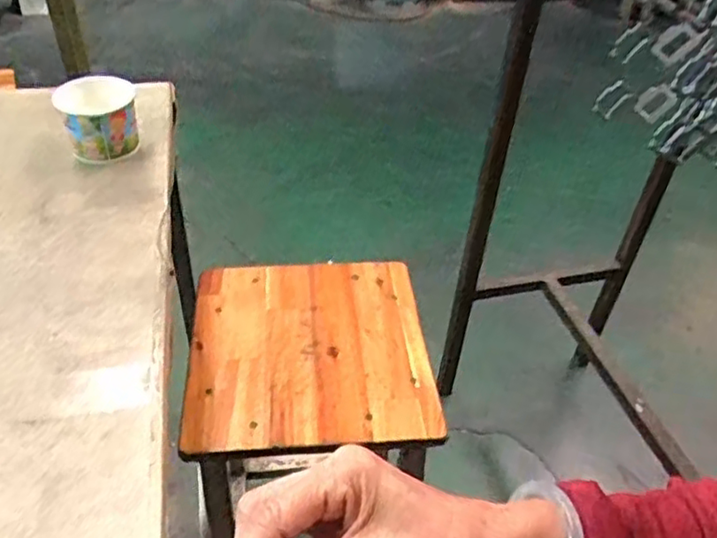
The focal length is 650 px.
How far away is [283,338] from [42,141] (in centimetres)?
39.7

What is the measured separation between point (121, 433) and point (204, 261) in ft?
5.260

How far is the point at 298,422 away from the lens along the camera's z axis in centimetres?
72.3

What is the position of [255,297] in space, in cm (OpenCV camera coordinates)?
(-13.6, 3.8, 86.1)

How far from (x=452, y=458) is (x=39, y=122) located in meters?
1.083

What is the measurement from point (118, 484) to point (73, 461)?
0.145ft

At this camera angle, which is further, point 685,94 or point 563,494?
point 685,94

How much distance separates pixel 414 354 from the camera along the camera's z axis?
813mm

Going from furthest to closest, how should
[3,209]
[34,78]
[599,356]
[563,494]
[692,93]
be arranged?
1. [34,78]
2. [599,356]
3. [692,93]
4. [3,209]
5. [563,494]

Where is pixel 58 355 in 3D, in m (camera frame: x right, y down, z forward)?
(-0.263, 0.076, 0.572)

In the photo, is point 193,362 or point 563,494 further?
point 193,362

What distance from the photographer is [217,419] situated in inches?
28.43

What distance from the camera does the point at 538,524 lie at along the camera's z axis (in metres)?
0.310

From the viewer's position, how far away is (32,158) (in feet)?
2.629

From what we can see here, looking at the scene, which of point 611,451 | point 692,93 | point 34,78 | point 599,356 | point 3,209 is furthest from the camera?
point 34,78

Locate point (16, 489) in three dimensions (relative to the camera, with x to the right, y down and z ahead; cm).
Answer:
(-25.4, 16.4, 48.5)

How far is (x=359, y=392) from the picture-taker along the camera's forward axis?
759mm

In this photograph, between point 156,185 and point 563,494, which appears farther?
point 156,185

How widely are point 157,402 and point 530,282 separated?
0.986 meters

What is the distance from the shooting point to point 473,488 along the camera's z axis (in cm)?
146.2

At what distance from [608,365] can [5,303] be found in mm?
1019

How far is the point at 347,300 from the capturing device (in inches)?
34.22

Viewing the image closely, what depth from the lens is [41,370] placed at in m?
0.562
